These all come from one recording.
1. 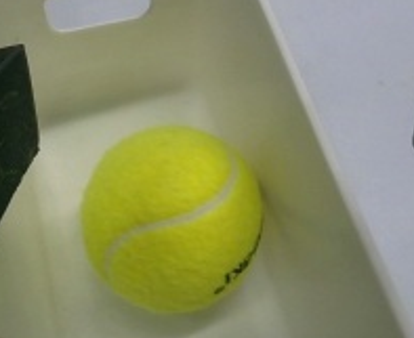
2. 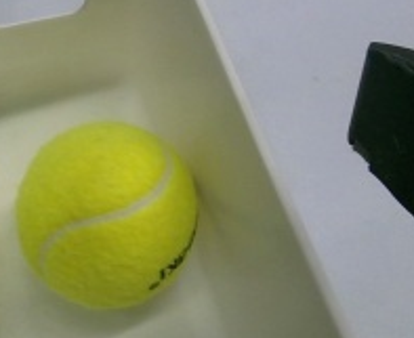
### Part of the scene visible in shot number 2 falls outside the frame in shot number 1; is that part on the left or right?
right

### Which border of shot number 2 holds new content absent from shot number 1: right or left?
right

